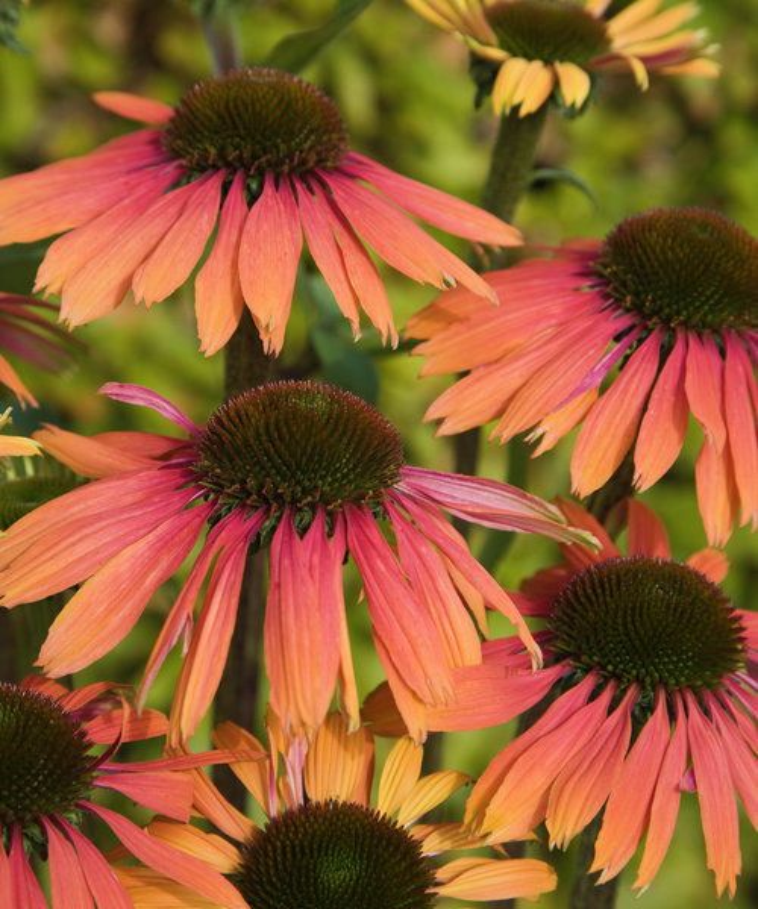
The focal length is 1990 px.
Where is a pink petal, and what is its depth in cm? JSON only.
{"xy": [303, 621], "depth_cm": 31.8}
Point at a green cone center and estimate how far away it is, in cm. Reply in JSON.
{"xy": [299, 449], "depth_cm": 34.6}
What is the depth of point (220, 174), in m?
0.40
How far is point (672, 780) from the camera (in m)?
0.35
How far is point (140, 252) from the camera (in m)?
0.38
